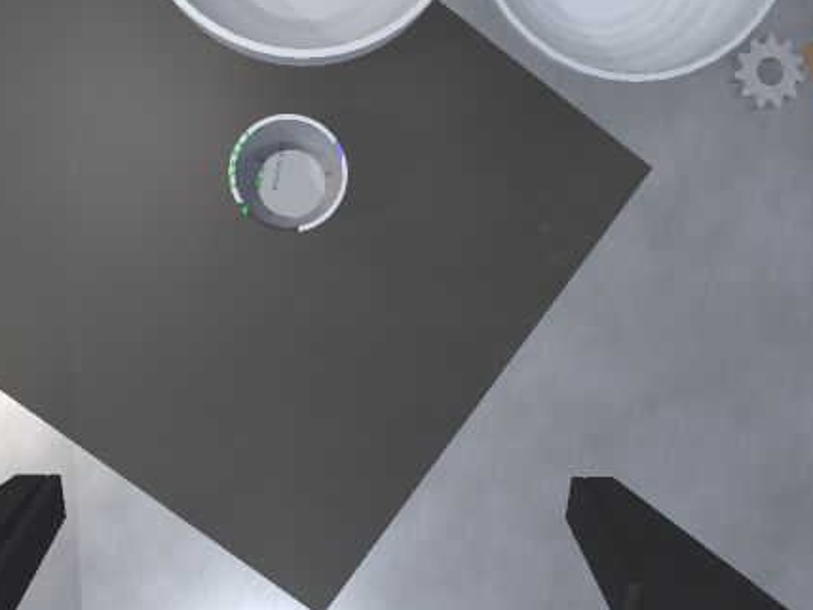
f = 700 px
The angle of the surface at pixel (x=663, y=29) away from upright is 54 degrees.
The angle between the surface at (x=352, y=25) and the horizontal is 40 degrees.
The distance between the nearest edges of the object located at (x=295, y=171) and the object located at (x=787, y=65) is 0.198 metres.
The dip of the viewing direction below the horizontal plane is 81 degrees.
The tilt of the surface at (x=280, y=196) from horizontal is 0 degrees.
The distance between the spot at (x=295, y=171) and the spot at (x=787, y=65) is 0.244 metres.
